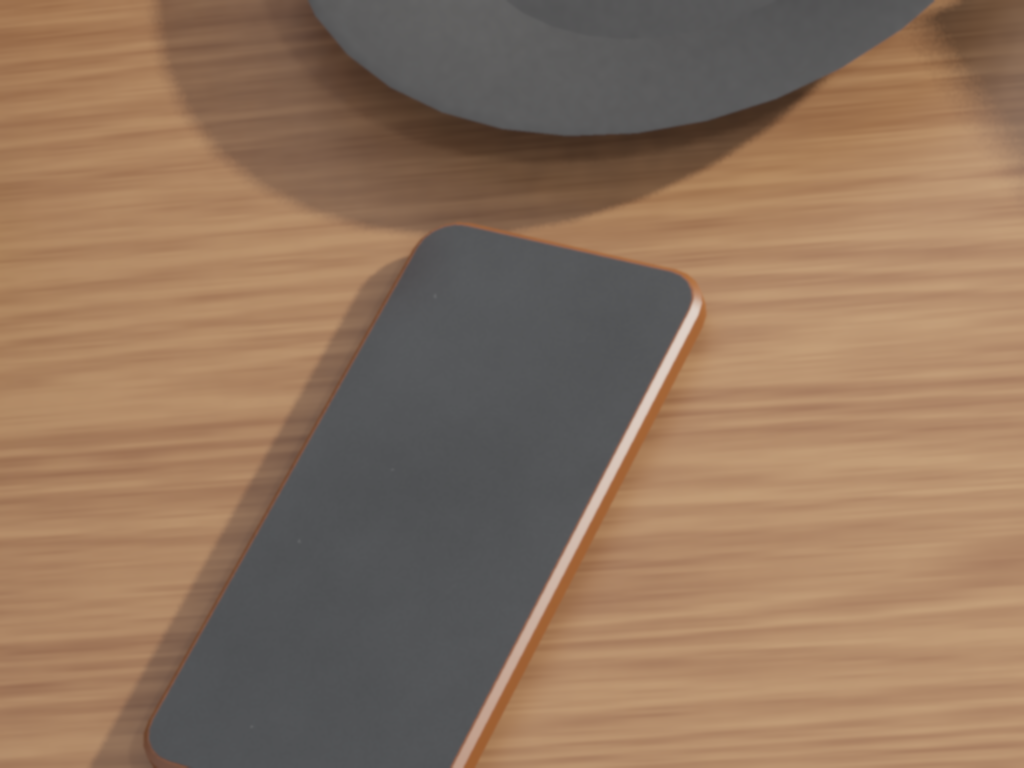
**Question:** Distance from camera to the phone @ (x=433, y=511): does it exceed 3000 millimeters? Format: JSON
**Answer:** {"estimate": false}

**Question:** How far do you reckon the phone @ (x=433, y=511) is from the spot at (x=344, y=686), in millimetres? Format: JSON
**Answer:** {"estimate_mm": 49}

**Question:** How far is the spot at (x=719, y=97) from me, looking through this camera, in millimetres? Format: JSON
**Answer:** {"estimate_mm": 1062}

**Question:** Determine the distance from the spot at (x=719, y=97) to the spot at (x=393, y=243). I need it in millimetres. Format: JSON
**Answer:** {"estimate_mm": 89}

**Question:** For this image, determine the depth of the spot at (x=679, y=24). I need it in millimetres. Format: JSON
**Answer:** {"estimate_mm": 1097}

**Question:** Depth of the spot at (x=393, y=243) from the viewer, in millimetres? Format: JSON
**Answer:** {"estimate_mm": 1085}

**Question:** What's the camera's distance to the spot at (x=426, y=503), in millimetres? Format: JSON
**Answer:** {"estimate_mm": 1024}

